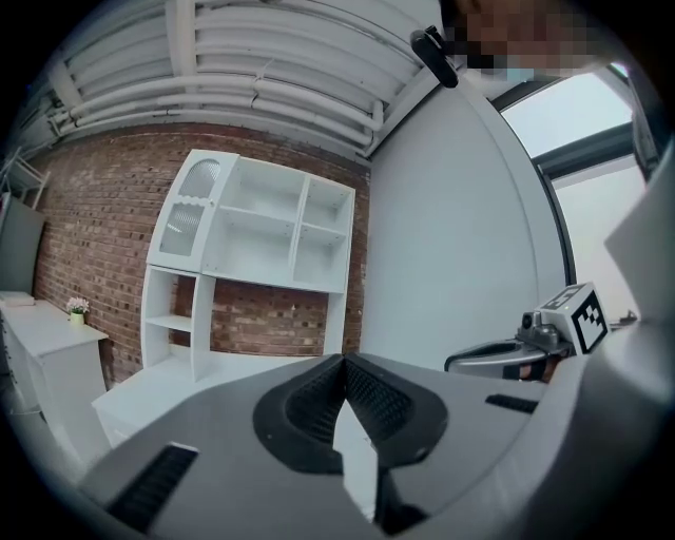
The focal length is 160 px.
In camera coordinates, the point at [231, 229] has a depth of 80.8 centimeters.
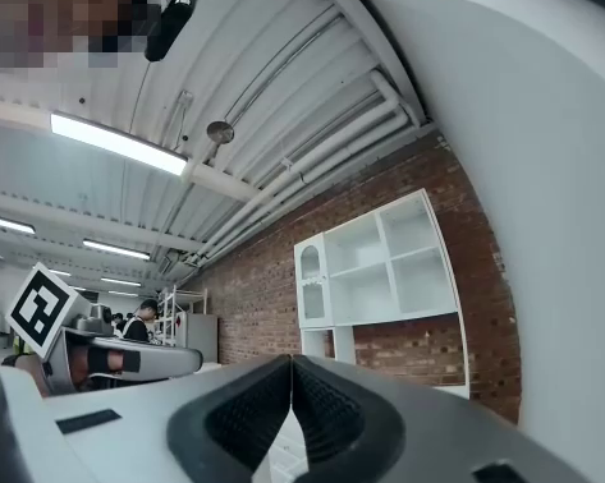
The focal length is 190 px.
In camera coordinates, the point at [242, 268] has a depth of 270.3 centimeters.
